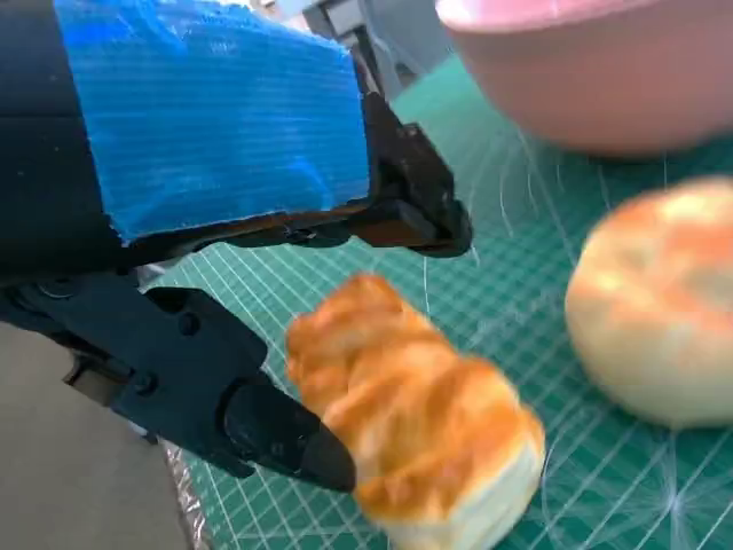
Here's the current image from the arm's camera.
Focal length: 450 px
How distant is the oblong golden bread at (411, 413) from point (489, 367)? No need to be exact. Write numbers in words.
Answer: three centimetres
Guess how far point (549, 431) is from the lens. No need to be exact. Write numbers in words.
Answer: sixteen centimetres
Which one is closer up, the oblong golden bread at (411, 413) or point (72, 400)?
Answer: the oblong golden bread at (411, 413)
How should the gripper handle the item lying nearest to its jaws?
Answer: Grasp it gently across its narrower sides so that it is not crushed.
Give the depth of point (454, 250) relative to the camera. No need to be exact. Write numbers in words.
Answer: fifteen centimetres
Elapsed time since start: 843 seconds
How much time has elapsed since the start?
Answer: 843 seconds
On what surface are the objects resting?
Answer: A green mat with white grid lines
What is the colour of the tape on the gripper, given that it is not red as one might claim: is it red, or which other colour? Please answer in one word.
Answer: Blue
